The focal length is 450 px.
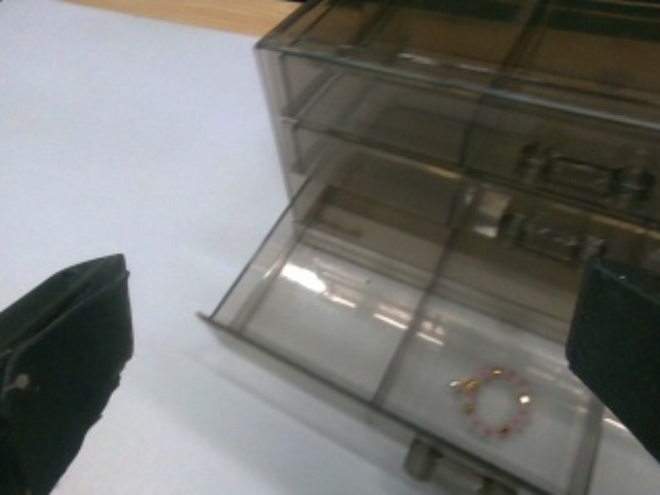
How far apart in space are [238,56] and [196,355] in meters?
0.25

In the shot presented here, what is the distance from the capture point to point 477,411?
18.1 cm

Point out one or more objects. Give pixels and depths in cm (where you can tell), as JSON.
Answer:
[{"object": "open bottom drawer", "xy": [403, 351], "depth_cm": 19.8}, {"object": "pink bead bracelet", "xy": [489, 403]}]

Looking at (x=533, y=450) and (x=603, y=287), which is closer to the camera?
(x=603, y=287)

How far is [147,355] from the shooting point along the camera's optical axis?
20.8 cm

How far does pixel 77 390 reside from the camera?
0.07 metres

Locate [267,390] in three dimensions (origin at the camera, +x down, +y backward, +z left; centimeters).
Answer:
(6.2, -19.4, 2.8)

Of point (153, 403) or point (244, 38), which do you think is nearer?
point (153, 403)

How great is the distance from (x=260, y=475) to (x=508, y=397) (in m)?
0.10

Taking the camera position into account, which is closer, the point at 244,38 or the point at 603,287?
the point at 603,287

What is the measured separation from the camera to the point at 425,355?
196 millimetres

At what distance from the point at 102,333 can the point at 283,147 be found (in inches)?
5.63

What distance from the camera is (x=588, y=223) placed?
152 mm

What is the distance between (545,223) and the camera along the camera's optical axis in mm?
161

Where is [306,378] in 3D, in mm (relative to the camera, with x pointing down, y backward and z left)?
(57, -195, 11)

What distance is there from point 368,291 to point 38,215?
0.21m

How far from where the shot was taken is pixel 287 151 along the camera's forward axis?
20.5 centimetres

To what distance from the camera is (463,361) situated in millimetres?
193
